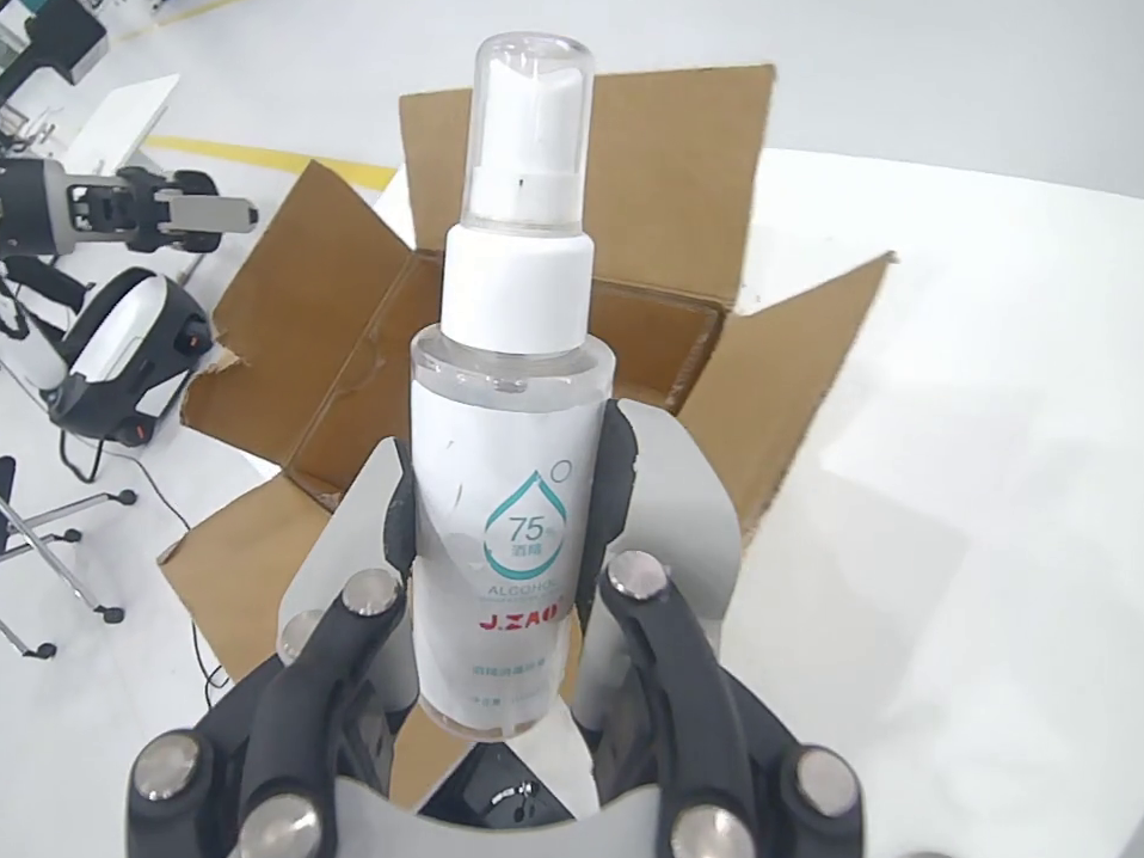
> If the cardboard box located at x=321, y=314 is the target, which direction of camera turn would worsen the aim, right or left?
1) left 2) right
2)
> Which side of the frame should the arm head for if it wants to avoid the cardboard box located at x=321, y=314: left or right?
1) left 2) right
2)
